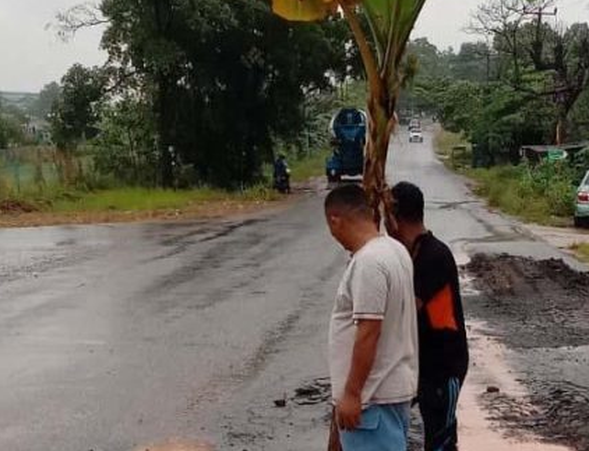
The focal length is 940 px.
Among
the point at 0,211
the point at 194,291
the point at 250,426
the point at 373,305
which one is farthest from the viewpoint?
the point at 0,211

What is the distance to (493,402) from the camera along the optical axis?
23.8 ft

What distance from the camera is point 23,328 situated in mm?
10411

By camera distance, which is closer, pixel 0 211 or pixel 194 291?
pixel 194 291

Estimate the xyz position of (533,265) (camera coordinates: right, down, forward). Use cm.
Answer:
(374, 63, 1480)

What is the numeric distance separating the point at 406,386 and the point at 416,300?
0.59 metres

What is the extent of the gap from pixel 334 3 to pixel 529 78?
41094 mm

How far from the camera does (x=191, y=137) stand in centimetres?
3568

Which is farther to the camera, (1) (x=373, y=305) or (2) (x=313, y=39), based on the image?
(2) (x=313, y=39)

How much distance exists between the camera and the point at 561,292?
1245 cm

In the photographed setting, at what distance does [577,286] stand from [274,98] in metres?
25.2

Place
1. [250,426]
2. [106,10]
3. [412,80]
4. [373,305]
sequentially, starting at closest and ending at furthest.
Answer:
1. [373,305]
2. [412,80]
3. [250,426]
4. [106,10]

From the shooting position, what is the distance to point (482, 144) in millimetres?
51041

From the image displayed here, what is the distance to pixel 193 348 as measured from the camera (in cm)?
930

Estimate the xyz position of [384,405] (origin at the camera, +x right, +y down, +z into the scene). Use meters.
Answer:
(0.39, 0.77, 4.08)

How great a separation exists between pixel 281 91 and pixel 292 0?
1281 inches

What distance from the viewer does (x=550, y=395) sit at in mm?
7387

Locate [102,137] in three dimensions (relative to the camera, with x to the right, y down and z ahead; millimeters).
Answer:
(-7543, -3461, 36871)

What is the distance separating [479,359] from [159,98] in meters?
27.4

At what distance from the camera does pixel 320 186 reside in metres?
43.5

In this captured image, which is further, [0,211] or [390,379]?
[0,211]

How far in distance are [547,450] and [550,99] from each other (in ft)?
127

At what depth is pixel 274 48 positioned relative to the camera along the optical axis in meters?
34.1
